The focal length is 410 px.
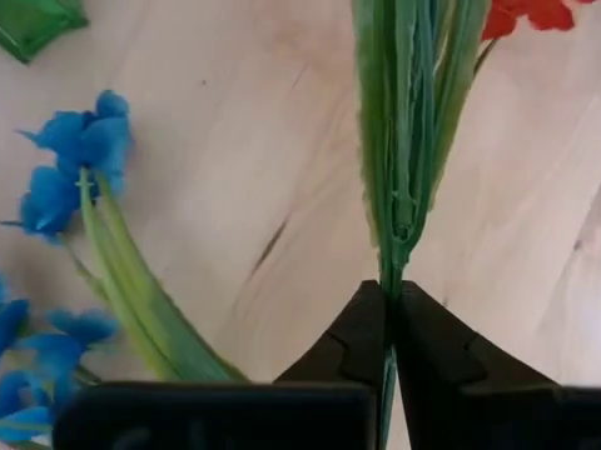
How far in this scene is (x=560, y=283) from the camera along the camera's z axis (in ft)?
0.624

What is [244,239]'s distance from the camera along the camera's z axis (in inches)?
7.40

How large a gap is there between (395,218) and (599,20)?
0.197 m

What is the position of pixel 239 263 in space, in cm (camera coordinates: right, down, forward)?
(-2.7, 1.7, 18.7)

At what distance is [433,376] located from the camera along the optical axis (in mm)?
61

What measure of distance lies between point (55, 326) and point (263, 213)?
0.102 m

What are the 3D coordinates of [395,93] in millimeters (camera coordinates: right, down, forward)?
(21, -29, 89)

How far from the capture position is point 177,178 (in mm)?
189

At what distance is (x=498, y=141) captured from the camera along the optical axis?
0.632 feet

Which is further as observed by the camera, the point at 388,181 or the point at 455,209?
the point at 455,209

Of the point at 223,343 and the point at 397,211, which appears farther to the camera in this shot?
the point at 223,343

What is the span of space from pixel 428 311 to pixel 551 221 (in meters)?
0.149

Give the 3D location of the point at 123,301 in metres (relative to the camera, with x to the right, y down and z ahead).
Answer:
(-0.077, 0.034, 0.184)

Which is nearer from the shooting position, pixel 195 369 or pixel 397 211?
pixel 397 211

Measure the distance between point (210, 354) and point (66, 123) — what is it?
0.118 m

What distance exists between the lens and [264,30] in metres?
0.194

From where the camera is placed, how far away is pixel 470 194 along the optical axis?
0.191 meters

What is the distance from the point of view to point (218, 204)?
18.9cm

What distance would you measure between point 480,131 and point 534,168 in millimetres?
33

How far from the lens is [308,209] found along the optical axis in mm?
189

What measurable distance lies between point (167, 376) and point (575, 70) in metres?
0.247
